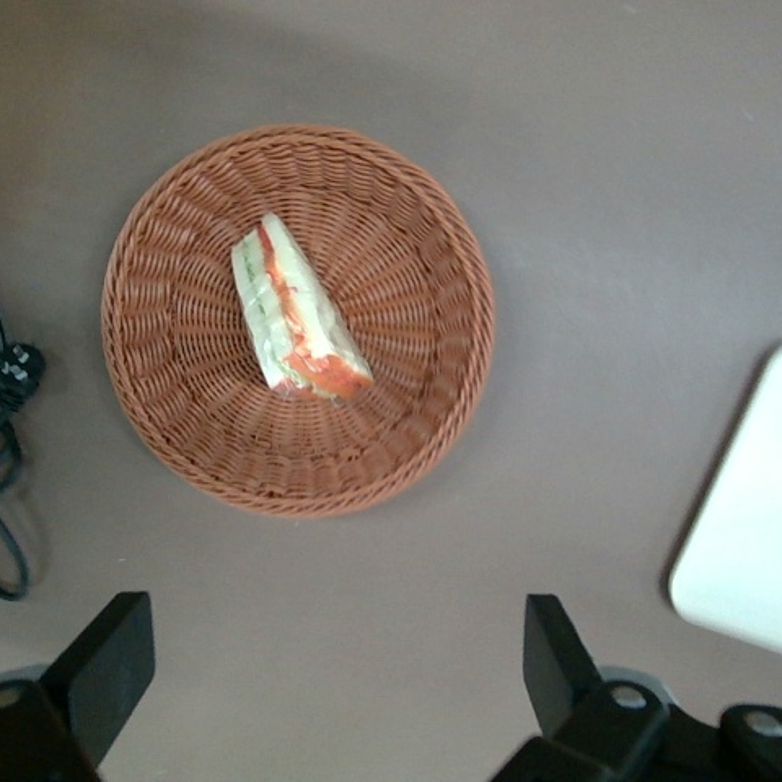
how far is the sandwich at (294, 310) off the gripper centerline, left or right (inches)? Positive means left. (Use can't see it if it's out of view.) +2.0
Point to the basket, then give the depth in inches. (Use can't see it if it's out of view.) (175, 408), 19.8 inches
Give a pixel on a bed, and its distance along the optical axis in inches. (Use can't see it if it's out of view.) can't see it
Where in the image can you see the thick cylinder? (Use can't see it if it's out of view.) can't see it
